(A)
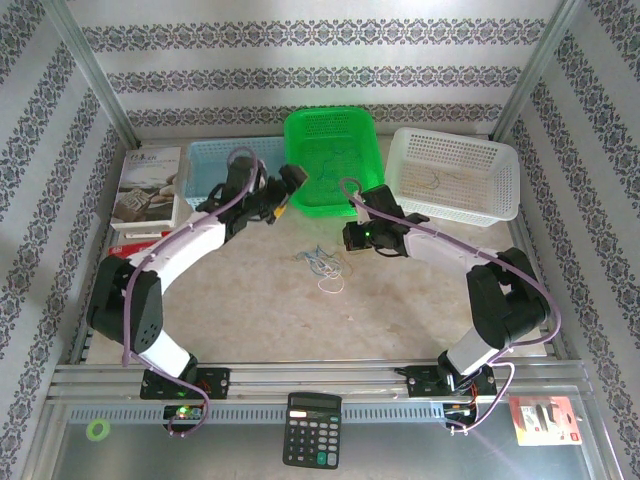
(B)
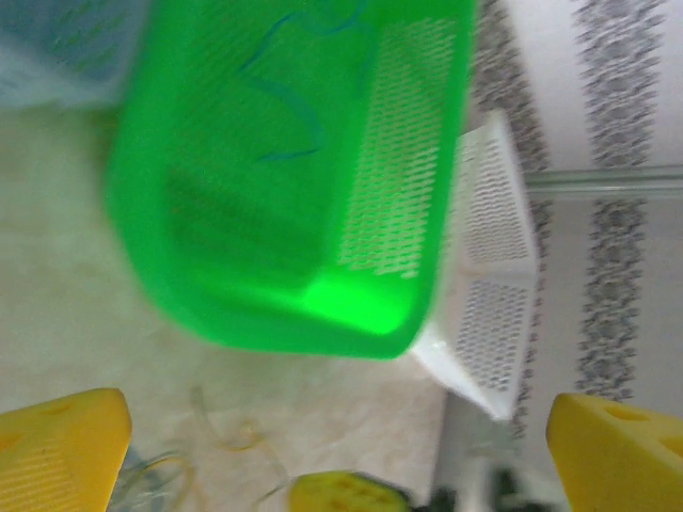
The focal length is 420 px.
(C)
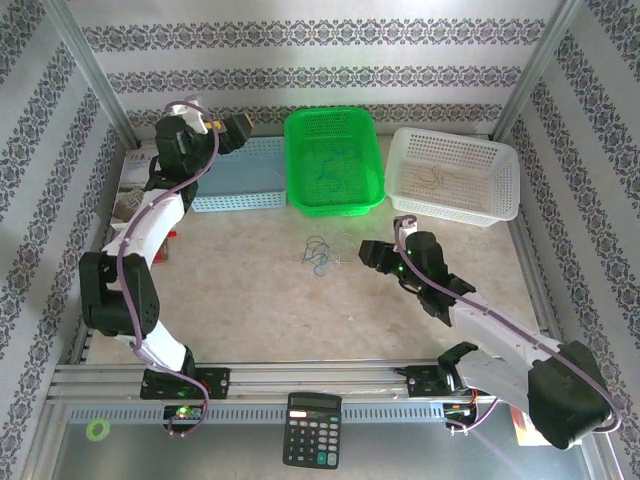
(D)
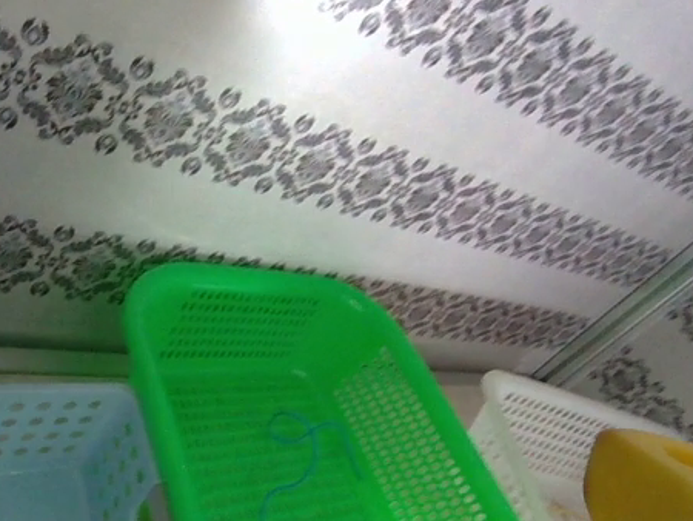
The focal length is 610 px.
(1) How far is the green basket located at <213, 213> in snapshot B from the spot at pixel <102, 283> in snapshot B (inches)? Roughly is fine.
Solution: It's about 3 in.
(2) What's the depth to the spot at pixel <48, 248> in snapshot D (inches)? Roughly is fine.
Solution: The spot at pixel <48, 248> in snapshot D sits about 16 in away.
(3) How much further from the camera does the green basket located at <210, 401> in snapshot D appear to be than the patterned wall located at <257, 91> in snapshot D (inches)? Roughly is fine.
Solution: Around 5 in deeper.
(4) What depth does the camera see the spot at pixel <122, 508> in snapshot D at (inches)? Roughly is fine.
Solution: About 14 in from the camera.
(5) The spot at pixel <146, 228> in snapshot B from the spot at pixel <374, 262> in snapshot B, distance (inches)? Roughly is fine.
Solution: I'd say 9 in.
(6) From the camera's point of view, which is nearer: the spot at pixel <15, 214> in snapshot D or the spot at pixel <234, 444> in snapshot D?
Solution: The spot at pixel <15, 214> in snapshot D.
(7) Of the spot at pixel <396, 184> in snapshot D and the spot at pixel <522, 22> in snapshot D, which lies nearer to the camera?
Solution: I'd say the spot at pixel <522, 22> in snapshot D.
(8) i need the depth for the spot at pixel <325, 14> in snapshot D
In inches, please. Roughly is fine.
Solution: Looks like 14 in.
